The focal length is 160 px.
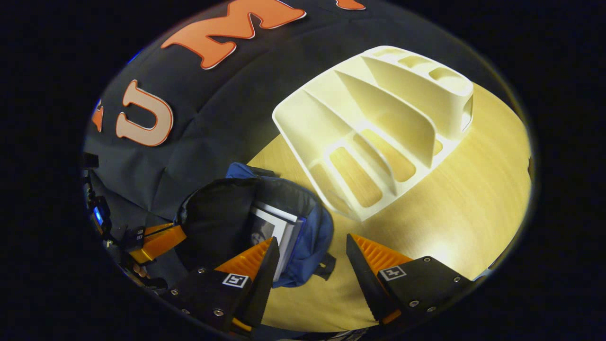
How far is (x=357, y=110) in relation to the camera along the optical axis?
320 millimetres

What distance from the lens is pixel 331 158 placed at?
37.2cm

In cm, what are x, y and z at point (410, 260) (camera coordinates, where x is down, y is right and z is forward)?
(7.0, 7.8, 7.3)

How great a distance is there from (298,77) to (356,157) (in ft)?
1.144

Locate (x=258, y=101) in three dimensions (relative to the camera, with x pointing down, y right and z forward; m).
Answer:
(-0.275, -0.148, 0.431)

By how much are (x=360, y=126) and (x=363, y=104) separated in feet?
0.254

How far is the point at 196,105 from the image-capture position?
1.121 feet

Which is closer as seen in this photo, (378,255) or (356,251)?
(378,255)

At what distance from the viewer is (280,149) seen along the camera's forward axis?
1.785 feet

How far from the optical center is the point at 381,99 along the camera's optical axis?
7.96 inches

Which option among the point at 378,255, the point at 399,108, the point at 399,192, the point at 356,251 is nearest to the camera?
the point at 378,255

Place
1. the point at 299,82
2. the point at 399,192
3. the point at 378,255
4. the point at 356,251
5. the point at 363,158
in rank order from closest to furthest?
1. the point at 378,255
2. the point at 356,251
3. the point at 399,192
4. the point at 363,158
5. the point at 299,82

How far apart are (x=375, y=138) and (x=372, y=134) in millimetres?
16

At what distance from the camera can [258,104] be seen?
0.445 metres

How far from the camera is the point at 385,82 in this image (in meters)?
0.242

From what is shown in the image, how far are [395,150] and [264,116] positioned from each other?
0.437m

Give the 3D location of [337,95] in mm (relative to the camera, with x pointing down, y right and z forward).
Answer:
(-190, 72, 277)

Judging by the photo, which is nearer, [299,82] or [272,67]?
[272,67]

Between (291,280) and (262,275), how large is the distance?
10.51 inches

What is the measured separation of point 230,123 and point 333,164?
387 millimetres

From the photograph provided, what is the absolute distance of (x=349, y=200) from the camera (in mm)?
305

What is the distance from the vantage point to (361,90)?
0.765 feet

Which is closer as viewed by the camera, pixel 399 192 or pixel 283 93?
pixel 399 192
